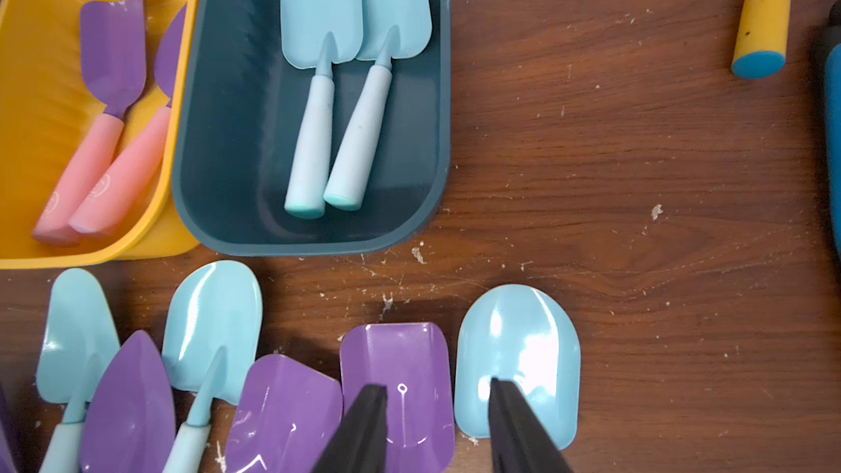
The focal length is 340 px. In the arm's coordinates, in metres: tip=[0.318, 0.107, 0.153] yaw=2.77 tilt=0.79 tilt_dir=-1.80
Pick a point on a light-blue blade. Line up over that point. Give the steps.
Light-blue blade: pixel (529, 334)
Going straight down, the gripper lands at: (460, 364)
Error right in the picture: about 0.042 m
Error up in the picture: about 0.017 m
Picture right, in the arm's axes = (cos(yaw), sin(yaw)) = (cos(2.77), sin(2.77)) = (-0.932, 0.363)
Picture up, in the arm's axes = (-sin(yaw), cos(yaw)) = (-0.363, -0.932)
Move = error right * picture right + error up * picture up = 0.042 * (-0.932, 0.363) + 0.017 * (-0.363, -0.932) = (-0.045, -0.001) m
New position = tip + move = (0.318, 0.107) + (-0.045, -0.001) = (0.273, 0.106) m
Distance to move = sqrt((-0.045)^2 + (-0.001)^2) = 0.045 m
Lined up before moving (within 0.02 m)? 0.045 >= 0.02, so no
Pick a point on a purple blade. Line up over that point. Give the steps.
Purple blade: pixel (419, 362)
Going straight down, the gripper lands at: (460, 364)
Error right in the picture: about -0.025 m
Error up in the picture: about 0.001 m
Picture right, in the arm's axes = (cos(yaw), sin(yaw)) = (cos(2.77), sin(2.77)) = (-0.932, 0.363)
Picture up, in the arm's axes = (-sin(yaw), cos(yaw)) = (-0.363, -0.932)
Move = error right * picture right + error up * picture up = -0.025 * (-0.932, 0.363) + 0.001 * (-0.363, -0.932) = (0.023, -0.010) m
New position = tip + move = (0.318, 0.107) + (0.023, -0.010) = (0.341, 0.097) m
Distance to move = sqrt(0.023^2 + (-0.010)^2) = 0.025 m
Lined up before moving (within 0.02 m)? 0.025 >= 0.02, so no
